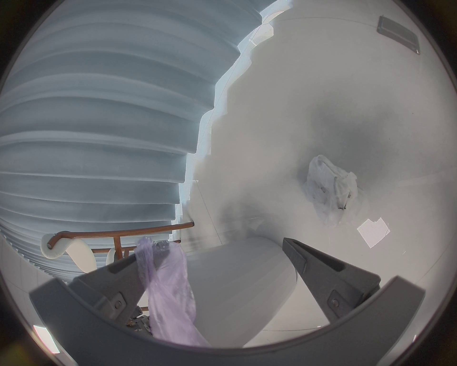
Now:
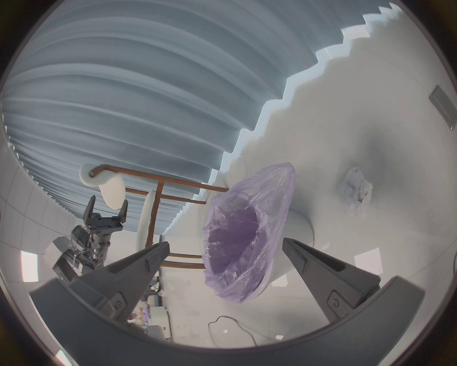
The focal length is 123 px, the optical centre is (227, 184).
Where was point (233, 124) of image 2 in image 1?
[175, 152]
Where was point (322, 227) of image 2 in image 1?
hidden
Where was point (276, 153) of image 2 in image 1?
[223, 170]
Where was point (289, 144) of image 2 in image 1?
[232, 155]
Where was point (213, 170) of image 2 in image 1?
[176, 205]
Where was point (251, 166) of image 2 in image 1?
[205, 191]
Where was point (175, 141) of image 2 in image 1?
[123, 188]
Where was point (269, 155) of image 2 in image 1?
[217, 175]
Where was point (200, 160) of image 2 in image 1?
[156, 200]
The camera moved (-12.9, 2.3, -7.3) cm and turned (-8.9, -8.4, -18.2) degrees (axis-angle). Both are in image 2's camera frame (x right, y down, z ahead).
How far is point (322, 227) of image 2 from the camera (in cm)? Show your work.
Same point in image 1: hidden, so can't triangulate
Depth by eye ≈ 28.7 cm
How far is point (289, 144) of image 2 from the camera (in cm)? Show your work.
Same point in image 1: (232, 155)
Lens distortion: too large to triangulate
Depth by eye ≈ 43.5 cm
